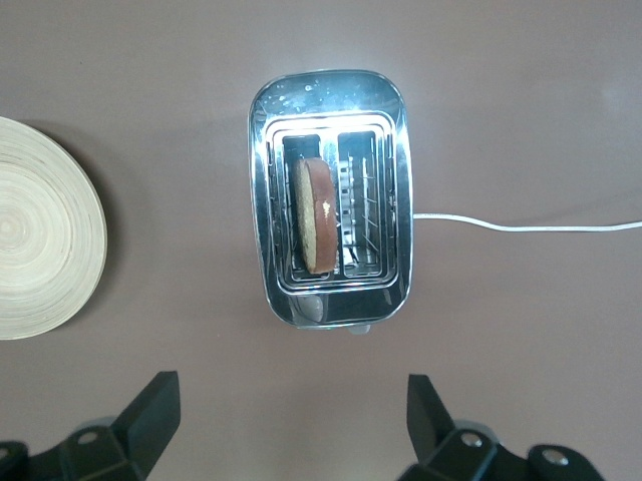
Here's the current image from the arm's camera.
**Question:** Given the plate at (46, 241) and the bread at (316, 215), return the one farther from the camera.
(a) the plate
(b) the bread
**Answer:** (a) the plate

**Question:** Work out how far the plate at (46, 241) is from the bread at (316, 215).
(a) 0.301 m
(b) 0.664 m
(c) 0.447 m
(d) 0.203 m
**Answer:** (c) 0.447 m

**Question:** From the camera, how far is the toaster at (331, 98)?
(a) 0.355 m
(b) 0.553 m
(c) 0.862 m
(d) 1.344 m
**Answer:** (a) 0.355 m

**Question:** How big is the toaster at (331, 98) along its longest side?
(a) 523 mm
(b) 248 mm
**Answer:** (b) 248 mm

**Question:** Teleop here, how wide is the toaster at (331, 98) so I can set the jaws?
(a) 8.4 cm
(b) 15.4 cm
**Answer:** (b) 15.4 cm

